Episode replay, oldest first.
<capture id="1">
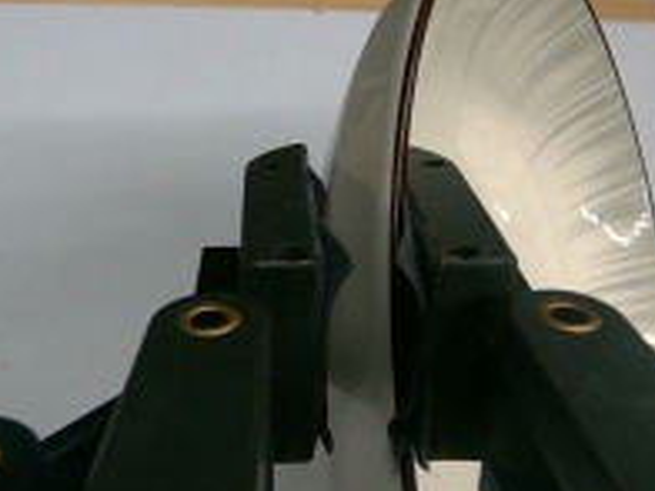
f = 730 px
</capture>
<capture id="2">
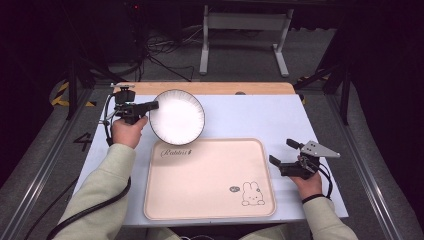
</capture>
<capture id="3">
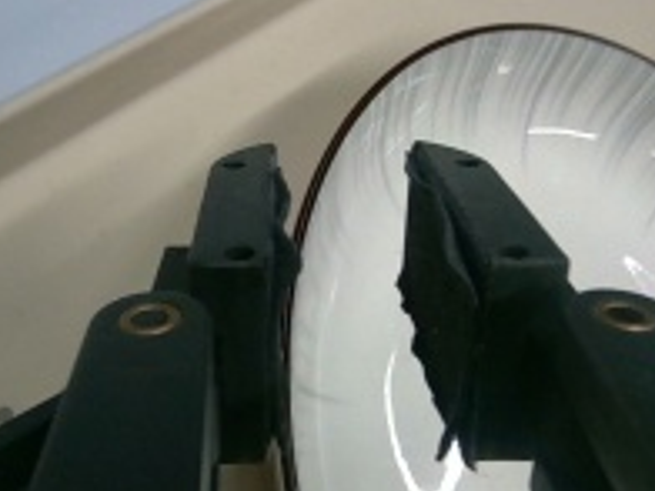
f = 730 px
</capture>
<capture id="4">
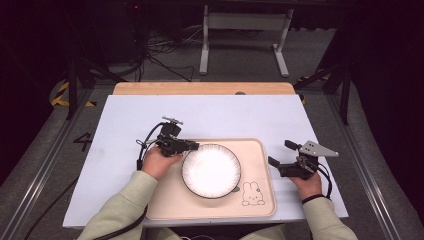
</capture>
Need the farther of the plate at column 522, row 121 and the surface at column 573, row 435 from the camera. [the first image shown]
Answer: plate at column 522, row 121
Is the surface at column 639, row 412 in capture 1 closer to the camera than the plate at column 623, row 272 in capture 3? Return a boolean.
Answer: true
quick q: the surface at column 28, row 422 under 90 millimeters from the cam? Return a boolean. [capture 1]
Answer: false
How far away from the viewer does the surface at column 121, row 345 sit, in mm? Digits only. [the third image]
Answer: 72
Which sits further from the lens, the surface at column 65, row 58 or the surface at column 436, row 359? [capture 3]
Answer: surface at column 65, row 58
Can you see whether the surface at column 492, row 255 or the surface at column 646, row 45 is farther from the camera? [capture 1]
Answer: surface at column 646, row 45
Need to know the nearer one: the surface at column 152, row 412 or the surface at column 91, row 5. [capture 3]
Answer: surface at column 152, row 412
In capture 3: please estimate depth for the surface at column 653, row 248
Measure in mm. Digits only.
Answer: 203
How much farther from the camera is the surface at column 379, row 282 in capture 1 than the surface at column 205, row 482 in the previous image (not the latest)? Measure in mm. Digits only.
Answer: 35
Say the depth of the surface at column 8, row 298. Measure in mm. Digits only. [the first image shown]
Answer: 211
